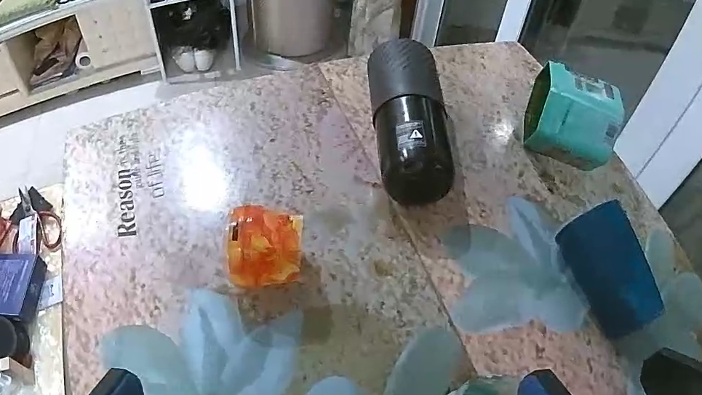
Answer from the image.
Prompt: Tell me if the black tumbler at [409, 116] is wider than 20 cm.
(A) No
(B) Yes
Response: A

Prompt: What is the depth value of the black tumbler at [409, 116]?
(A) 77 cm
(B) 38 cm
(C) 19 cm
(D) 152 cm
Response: B

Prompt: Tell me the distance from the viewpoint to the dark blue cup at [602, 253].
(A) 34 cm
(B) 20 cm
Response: A

